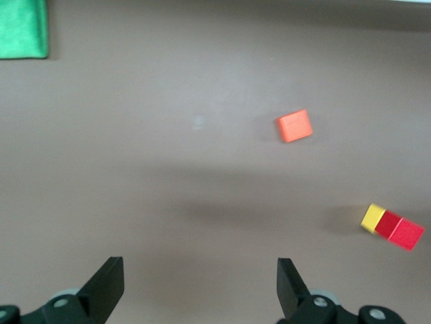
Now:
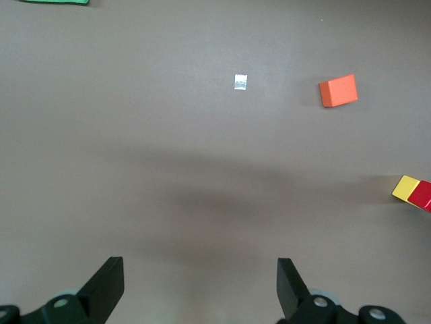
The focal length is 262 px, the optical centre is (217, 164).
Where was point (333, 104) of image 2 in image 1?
[290, 139]
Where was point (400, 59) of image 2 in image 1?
[352, 91]
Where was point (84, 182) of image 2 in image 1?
[51, 226]
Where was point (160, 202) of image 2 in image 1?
[127, 242]
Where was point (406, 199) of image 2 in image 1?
[373, 228]
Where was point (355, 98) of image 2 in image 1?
[310, 132]
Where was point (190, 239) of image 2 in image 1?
[159, 278]
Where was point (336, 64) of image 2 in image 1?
[290, 99]
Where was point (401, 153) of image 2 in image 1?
[365, 182]
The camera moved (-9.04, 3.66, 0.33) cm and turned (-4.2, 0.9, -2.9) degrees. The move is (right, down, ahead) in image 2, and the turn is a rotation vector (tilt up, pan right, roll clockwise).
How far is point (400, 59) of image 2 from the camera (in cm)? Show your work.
Match in image 1: (352, 91)
Lens distortion: small
With the camera's turn undone = (352, 91) rotated by (4.2, -0.9, 2.9) degrees = (354, 78)
Parallax in x = 354 - 400 = -46 px
Pixels from centre = 354 - 217 = 137 px
Depth = (focal length · move right - pixels from centre · move ahead) / parallax = (262 · (-9.04) - 137 · 0.33) / (-46) = (-2368.48 - 45.21) / (-46) = -2413.69 / (-46) = 52.5 cm
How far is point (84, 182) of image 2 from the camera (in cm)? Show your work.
Match in image 1: (51, 226)
Lens distortion: small
With the camera's turn undone = (51, 226) rotated by (4.2, -0.9, 2.9) degrees = (45, 198)
Parallax in x = 45 - 84 = -39 px
Pixels from centre = 45 - 217 = -172 px
Depth = (focal length · move right - pixels from centre · move ahead) / parallax = (262 · (-9.04) - (-172) · 0.33) / (-39) = (-2368.48 - (-56.76)) / (-39) = -2311.72 / (-39) = 59.3 cm
